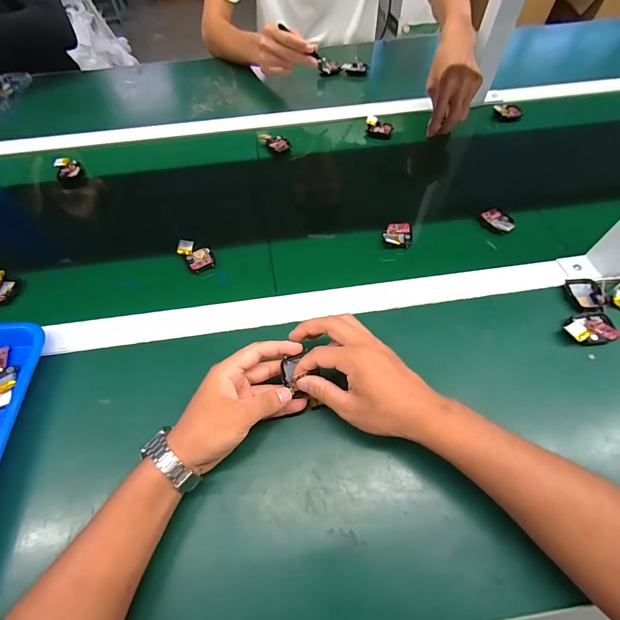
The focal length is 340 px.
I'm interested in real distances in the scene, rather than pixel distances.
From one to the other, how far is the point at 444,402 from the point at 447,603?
0.533ft

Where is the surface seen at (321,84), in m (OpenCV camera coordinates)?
(0.024, -0.499, 0.765)

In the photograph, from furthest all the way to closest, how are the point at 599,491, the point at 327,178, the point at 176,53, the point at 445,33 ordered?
1. the point at 176,53
2. the point at 327,178
3. the point at 445,33
4. the point at 599,491

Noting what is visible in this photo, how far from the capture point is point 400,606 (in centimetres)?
27.8

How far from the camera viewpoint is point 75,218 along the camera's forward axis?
115.7cm

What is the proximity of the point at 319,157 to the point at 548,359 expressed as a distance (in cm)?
89.5

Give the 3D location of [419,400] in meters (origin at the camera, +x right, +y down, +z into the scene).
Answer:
(0.093, 0.078, 0.293)

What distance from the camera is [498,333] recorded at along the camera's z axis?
401mm

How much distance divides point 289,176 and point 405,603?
42.70 inches

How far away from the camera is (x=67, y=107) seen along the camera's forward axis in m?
0.718

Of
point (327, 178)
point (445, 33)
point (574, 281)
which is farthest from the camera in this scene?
point (327, 178)

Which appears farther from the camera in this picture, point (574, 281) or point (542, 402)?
point (574, 281)

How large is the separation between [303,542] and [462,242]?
45.6 cm

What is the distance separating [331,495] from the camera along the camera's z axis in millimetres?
318

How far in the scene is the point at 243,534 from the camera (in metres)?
0.298

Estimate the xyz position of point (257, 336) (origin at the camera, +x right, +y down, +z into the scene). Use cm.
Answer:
(-6.4, 3.2, 41.1)

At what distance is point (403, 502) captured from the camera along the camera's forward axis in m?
0.316

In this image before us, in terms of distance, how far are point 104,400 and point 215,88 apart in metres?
0.668

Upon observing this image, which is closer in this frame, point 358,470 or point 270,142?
point 358,470

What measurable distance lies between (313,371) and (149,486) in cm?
16.8

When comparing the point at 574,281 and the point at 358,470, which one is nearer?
the point at 358,470

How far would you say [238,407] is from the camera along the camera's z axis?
293 mm

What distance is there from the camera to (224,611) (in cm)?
27.0
